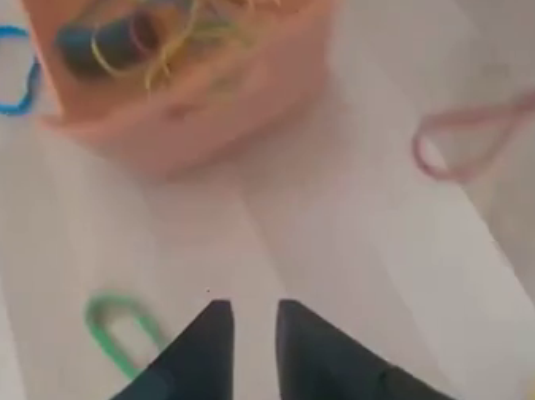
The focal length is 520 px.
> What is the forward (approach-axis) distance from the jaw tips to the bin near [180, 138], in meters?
0.139
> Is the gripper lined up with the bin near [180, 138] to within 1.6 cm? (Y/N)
N.
